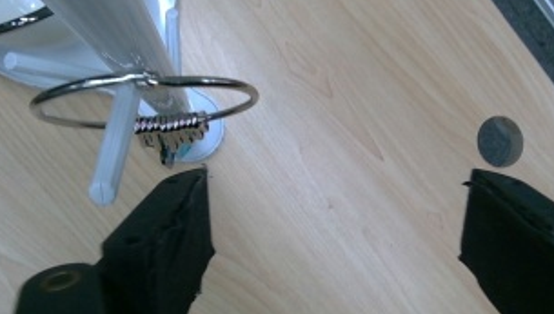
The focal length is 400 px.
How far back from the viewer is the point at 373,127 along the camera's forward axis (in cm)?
34.4

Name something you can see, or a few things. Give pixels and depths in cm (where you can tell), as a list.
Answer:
- small wound clasp (169, 122): 21.0 cm
- post (100, 6): 8.8 cm
- ring (148, 102)

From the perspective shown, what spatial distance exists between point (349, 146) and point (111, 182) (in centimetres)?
25.5

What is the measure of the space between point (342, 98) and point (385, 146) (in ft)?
0.186

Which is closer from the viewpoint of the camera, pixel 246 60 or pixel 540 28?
pixel 246 60

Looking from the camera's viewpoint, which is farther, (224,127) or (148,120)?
(224,127)

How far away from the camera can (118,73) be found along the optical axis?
0.129 meters

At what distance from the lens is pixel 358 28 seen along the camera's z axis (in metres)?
0.349

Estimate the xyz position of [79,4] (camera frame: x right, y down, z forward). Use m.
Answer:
(-0.040, -0.031, 0.084)

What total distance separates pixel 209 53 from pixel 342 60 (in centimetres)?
11.3

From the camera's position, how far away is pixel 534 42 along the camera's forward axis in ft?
3.352

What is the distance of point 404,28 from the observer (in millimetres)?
354

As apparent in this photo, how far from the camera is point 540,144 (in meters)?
0.363

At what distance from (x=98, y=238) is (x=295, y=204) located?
6.13 inches

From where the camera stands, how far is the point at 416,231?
13.49 inches

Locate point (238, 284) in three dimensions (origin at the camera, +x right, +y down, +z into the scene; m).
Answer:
(-0.031, 0.104, 0.322)

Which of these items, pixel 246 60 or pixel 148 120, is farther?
pixel 246 60

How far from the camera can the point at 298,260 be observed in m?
0.329
